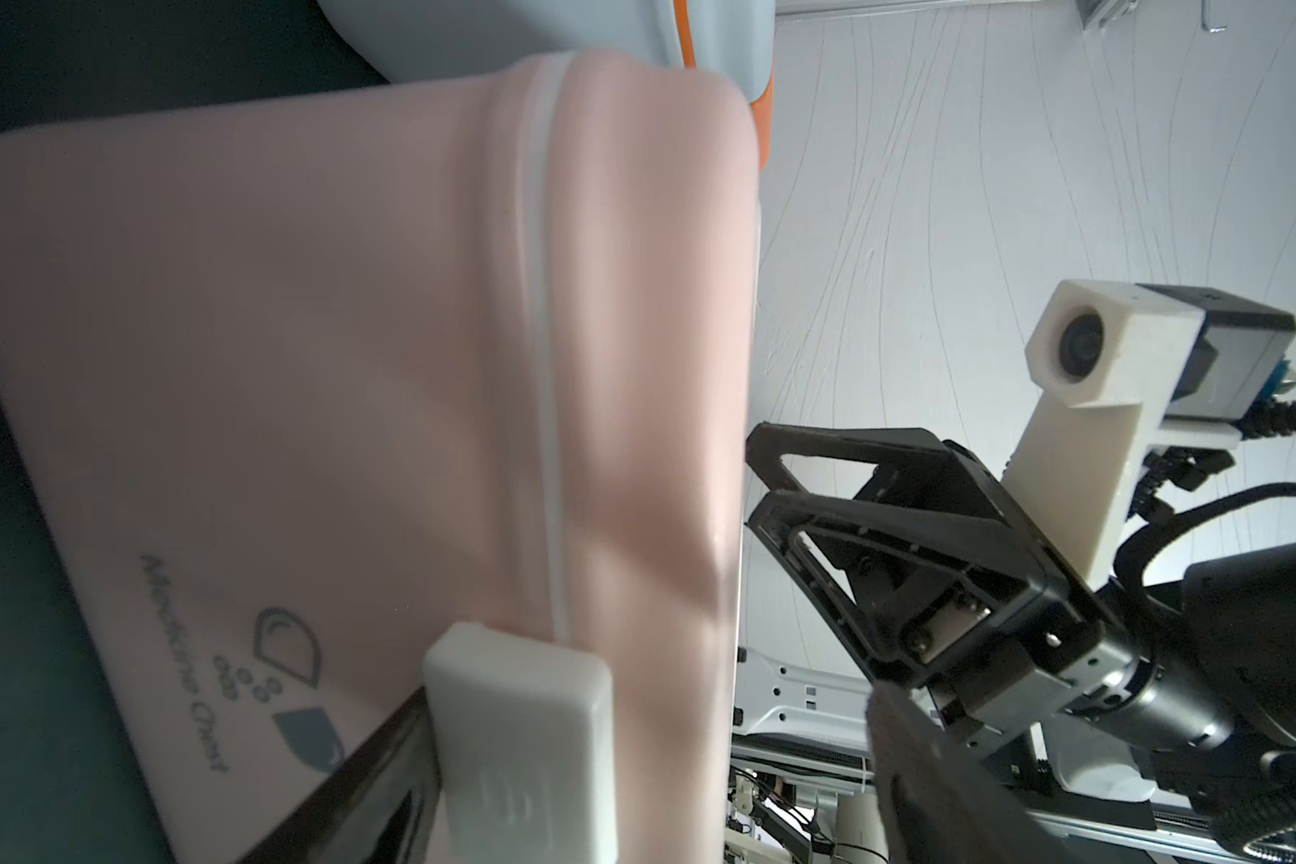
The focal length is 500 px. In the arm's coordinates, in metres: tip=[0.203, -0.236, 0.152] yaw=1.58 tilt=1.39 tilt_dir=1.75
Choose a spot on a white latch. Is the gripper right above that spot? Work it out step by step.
White latch: at (520, 742)
Going straight down, the gripper lands at: (292, 661)
Offset right in the picture ~ -0.016 m (measured parallel to the ground, though from here the point appears right of the landing spot)
Offset up in the picture ~ 0.007 m (measured parallel to the ground, though from here the point appears below the landing spot)
Picture right, in the arm's axes = (cos(yaw), sin(yaw)) = (cos(1.58), sin(1.58)) = (-0.009, 1.000)
Picture up, in the arm's axes = (-sin(yaw), cos(yaw)) = (-1.000, -0.009)
Move = offset right * picture right + offset up * picture up = -0.016 * (-0.009, 1.000) + 0.007 * (-1.000, -0.009) = (-0.007, -0.016) m
New position = tip + move = (0.203, -0.236) + (-0.007, -0.016) = (0.196, -0.252) m
Length of the move = sqrt((-0.007)**2 + (-0.016)**2) = 0.017 m
Lined up (within 0.02 m)? 0.017 < 0.02, so yes
